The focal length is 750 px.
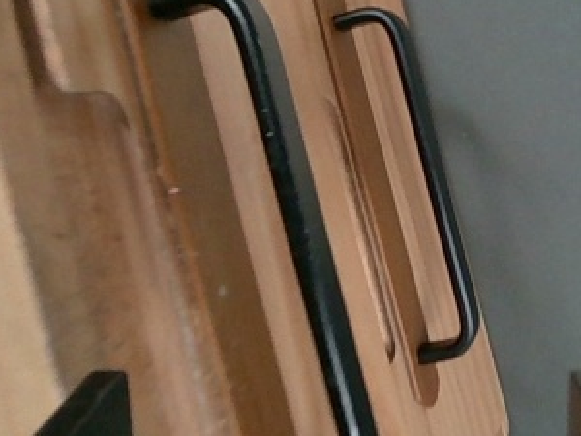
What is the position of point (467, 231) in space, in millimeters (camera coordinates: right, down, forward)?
(114, 9, 474)

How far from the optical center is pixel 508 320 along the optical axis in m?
0.474

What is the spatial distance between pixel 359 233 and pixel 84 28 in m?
0.165

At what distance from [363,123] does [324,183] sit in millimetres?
53

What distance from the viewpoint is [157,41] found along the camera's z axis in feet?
0.705

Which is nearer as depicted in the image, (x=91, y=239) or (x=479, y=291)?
(x=91, y=239)

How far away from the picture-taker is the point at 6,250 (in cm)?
17.7

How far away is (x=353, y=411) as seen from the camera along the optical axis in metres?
0.209

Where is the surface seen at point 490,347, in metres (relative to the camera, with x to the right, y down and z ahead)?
(0.130, 0.084, 0.484)

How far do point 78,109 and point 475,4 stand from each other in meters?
0.313

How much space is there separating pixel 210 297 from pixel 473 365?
0.261 meters

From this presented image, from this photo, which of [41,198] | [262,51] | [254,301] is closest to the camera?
[41,198]

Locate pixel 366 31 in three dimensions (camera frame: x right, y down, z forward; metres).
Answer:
(0.039, -0.095, 0.373)

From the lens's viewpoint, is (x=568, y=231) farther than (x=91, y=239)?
Yes

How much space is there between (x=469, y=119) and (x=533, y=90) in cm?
4.4

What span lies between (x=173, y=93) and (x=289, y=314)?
8.2 cm

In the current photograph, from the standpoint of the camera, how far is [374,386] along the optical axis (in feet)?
1.016

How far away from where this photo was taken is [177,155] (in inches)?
8.38

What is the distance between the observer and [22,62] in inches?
7.13

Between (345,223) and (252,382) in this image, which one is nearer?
(252,382)

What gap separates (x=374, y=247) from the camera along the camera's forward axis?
334 mm

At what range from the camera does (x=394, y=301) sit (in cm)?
34.0

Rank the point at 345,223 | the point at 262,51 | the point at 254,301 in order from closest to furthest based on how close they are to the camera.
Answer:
the point at 262,51 < the point at 254,301 < the point at 345,223
